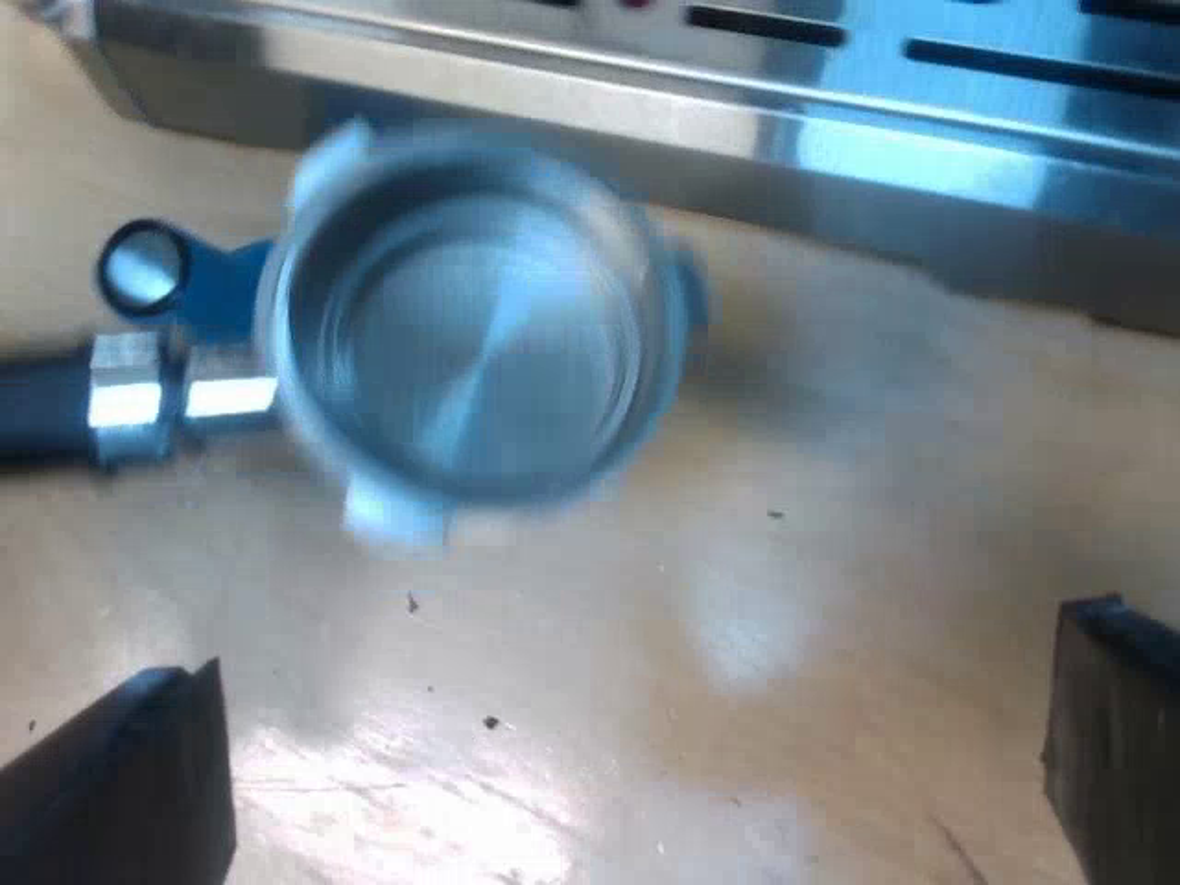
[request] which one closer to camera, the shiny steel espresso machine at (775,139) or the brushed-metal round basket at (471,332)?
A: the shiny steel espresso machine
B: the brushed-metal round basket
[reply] B
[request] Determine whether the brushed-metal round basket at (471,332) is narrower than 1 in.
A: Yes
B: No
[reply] B
